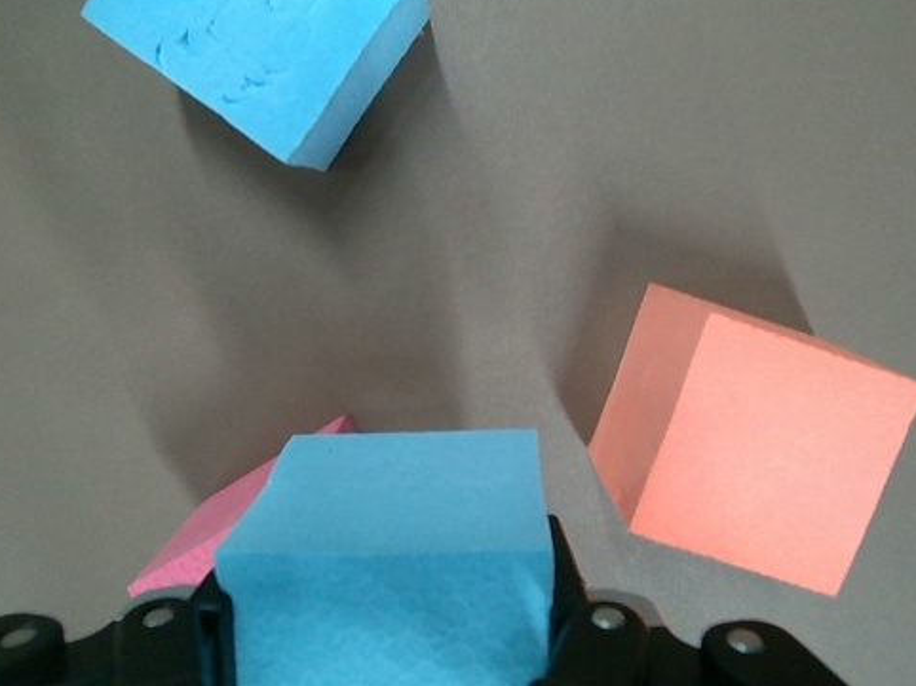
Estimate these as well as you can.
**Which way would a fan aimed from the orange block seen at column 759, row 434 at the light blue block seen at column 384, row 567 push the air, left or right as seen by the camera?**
left

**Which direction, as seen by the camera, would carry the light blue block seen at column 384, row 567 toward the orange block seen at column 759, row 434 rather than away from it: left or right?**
right

